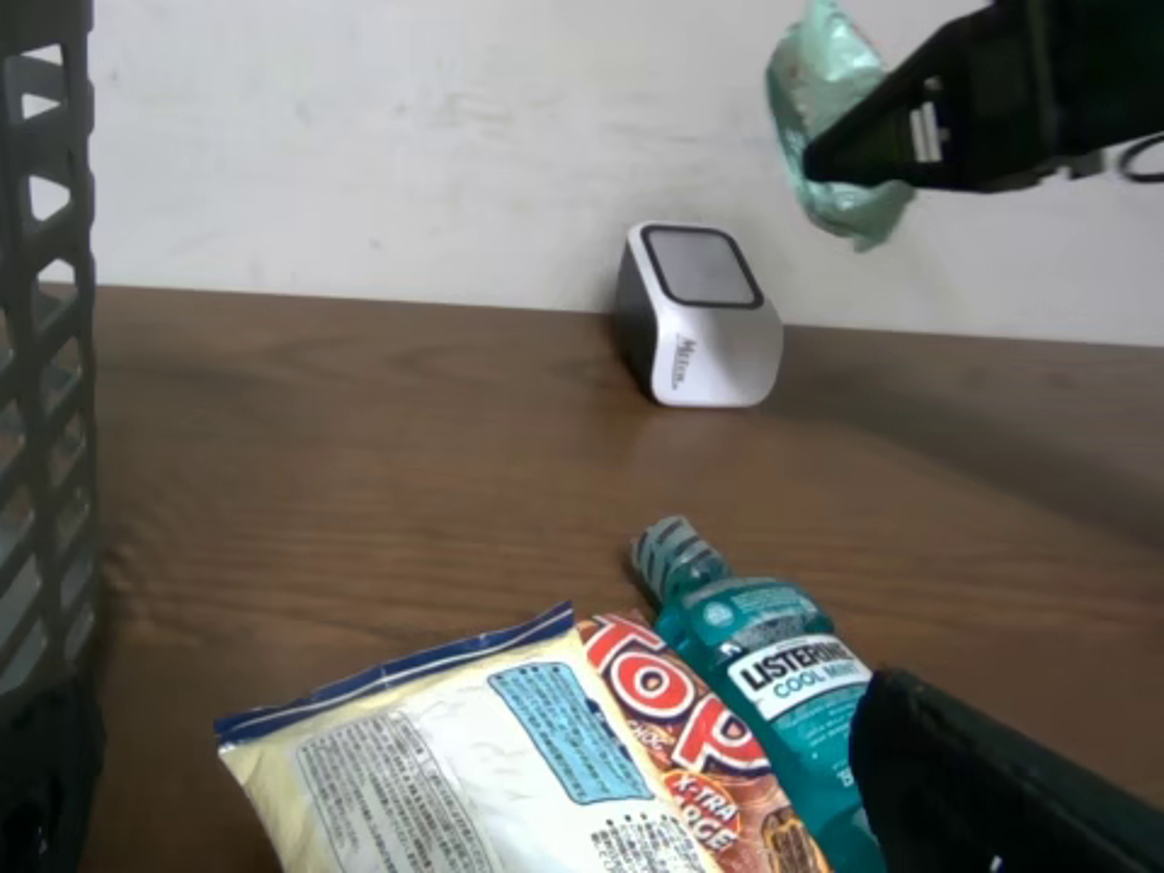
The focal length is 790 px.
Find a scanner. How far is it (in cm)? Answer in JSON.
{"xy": [697, 314], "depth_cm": 48.3}
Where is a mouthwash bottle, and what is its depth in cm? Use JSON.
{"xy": [782, 702], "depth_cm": 27.1}
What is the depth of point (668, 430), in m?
0.481
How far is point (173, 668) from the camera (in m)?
0.291
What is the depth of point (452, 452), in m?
0.434
